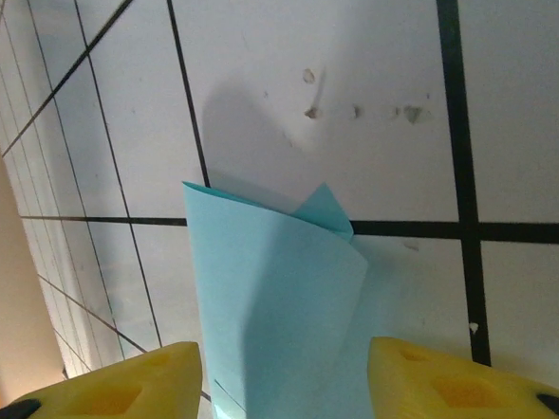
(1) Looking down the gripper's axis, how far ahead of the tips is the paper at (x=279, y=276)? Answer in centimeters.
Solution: 3.7 cm.
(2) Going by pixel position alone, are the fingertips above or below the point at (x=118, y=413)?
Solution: Above.
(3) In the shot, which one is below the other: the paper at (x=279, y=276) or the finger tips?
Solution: The finger tips.
